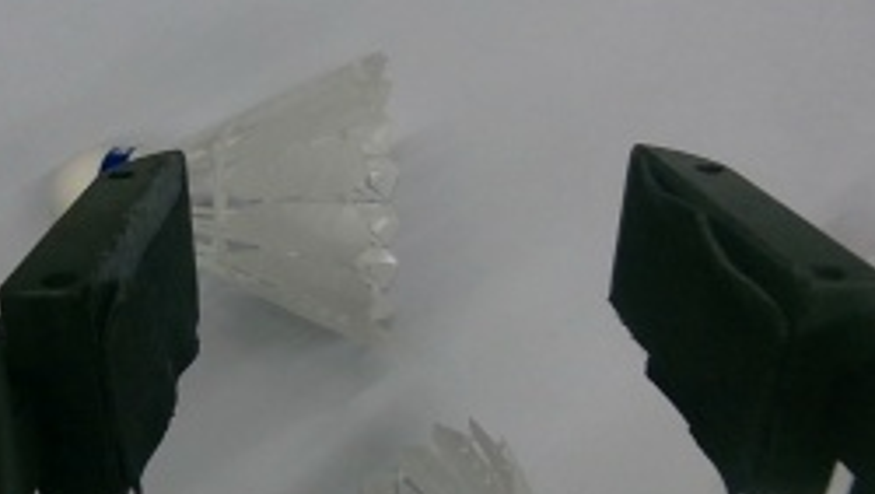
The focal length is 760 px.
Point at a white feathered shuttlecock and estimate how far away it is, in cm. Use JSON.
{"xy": [292, 173], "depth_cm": 14.5}
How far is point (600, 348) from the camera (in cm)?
19.8
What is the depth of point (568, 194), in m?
0.209
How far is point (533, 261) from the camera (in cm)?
20.2
